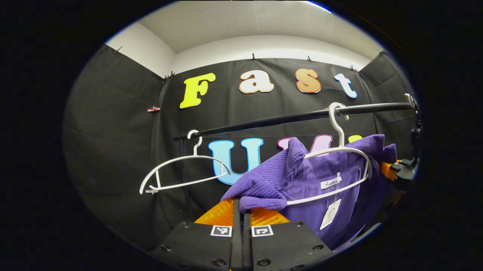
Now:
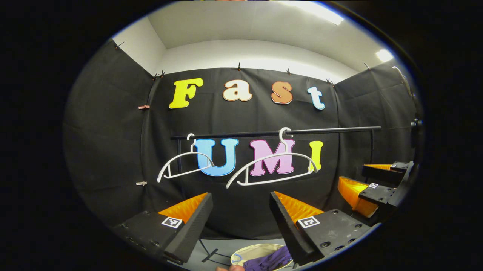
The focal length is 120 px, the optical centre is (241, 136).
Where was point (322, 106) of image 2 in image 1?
[354, 94]
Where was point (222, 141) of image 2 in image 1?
[243, 142]
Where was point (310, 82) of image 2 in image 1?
[335, 69]
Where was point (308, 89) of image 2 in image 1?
[335, 76]
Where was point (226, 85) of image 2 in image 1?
[242, 77]
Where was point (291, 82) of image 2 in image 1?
[315, 69]
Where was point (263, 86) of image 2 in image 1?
[285, 75]
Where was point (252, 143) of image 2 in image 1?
[280, 142]
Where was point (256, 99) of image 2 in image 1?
[279, 90]
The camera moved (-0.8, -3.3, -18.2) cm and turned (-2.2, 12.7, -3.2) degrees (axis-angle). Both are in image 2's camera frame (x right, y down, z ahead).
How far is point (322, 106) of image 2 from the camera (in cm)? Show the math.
Match in image 1: (354, 94)
Lens distortion: too large to triangulate
Estimated depth: about 93.7 cm
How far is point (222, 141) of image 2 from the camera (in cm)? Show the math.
Match in image 1: (243, 142)
Lens distortion: small
Without the rotation = (243, 142) rotated by (2.2, -12.7, 3.2) degrees = (216, 137)
Shift in x = 216 - 222 = -6 px, too small to triangulate
Estimated depth: about 84.5 cm
